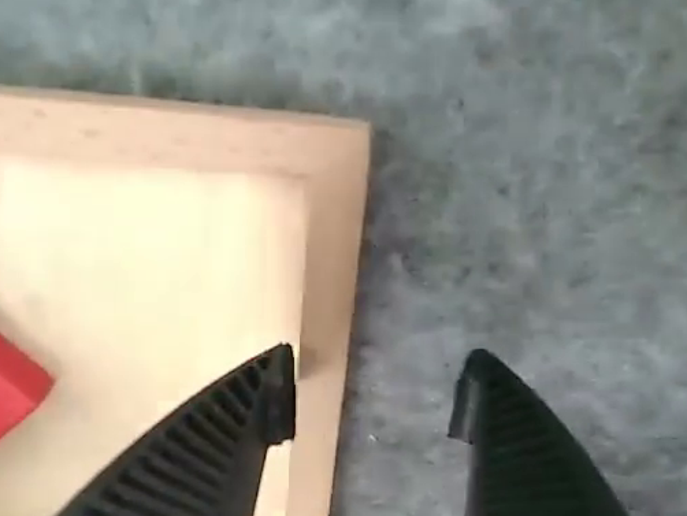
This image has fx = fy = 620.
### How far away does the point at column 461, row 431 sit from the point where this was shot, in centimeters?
The point at column 461, row 431 sits about 11.7cm away.

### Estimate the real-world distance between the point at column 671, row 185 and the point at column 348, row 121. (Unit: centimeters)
approx 6.5cm

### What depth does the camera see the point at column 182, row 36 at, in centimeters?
Approximately 11.2cm.

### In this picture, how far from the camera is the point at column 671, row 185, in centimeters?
12.2cm from the camera.

